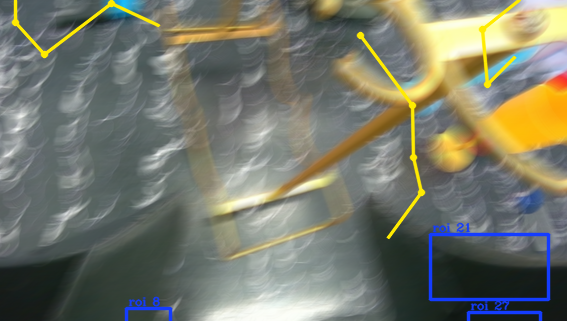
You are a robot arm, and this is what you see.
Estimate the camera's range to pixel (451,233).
9.3 cm

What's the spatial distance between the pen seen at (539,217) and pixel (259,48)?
58.8 cm

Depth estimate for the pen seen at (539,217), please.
52.5 cm

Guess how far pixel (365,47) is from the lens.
53.6 cm

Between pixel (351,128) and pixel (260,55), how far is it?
18.6 cm

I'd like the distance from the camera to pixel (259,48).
46.3 cm

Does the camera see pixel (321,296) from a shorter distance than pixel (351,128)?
yes

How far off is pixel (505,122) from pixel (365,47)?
26.1 cm

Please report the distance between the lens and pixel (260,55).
46.0 cm

